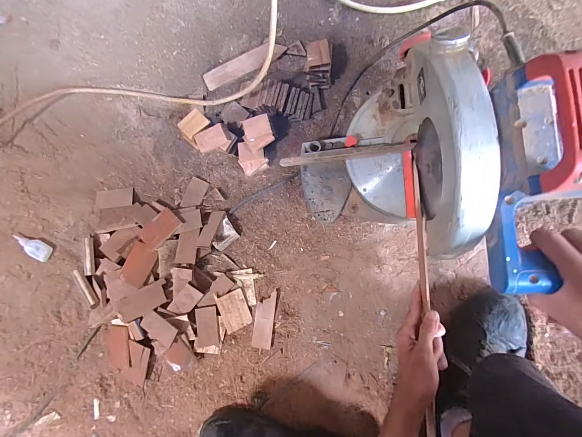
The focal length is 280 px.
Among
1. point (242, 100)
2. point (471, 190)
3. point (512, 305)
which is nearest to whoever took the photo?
point (471, 190)

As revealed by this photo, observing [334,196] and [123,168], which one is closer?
[334,196]

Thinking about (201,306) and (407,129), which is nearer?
(407,129)

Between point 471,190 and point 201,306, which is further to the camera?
point 201,306

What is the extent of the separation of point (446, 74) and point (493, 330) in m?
0.375

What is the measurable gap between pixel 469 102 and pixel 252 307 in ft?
1.490

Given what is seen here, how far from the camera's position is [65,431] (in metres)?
0.561

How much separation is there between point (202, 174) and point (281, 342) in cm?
35.3

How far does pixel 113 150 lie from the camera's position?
1.848 ft

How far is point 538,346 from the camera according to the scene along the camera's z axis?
0.468 m

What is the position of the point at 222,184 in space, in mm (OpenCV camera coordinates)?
(-133, -67, 553)

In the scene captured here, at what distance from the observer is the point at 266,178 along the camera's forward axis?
0.542 metres

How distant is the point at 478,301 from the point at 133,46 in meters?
0.788

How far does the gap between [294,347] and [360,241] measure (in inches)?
9.06

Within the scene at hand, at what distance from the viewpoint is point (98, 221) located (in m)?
0.565

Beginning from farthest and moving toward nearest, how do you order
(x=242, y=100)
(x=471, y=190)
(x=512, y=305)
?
1. (x=242, y=100)
2. (x=512, y=305)
3. (x=471, y=190)

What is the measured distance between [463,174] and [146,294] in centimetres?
52.3

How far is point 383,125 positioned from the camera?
18.56 inches

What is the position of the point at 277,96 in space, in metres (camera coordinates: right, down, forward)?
(-0.023, -0.219, 0.510)

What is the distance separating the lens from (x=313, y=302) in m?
0.526

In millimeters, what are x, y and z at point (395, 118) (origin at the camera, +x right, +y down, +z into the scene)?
(171, -165, 465)

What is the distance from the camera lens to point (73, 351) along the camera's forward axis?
57.5cm

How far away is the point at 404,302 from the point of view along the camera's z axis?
1.641 feet
